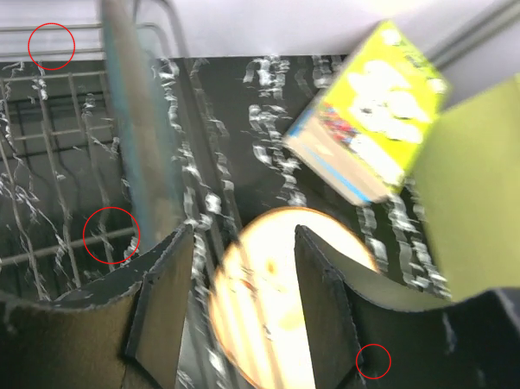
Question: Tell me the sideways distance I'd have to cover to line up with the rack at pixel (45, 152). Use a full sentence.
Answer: Lining my fingers up with the rack at pixel (45, 152) takes a sideways move of 20.2 cm to the left.

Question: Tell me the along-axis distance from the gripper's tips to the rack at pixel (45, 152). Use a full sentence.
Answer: Ignoring sideways offset, the rack at pixel (45, 152) is ahead of the fingertips along the gripper's pointing direction by 16.8 cm.

